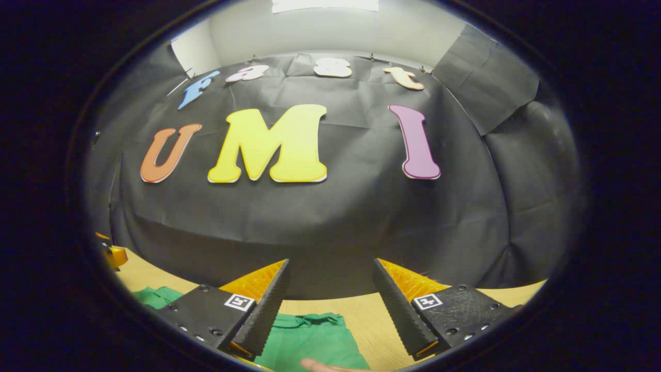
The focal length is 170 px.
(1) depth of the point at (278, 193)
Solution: 38.0 centimeters
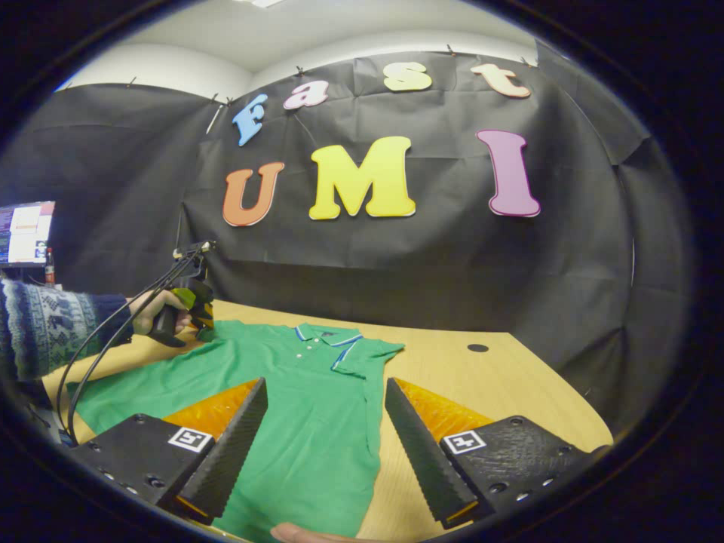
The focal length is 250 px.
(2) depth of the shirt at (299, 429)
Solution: 24.1 centimeters
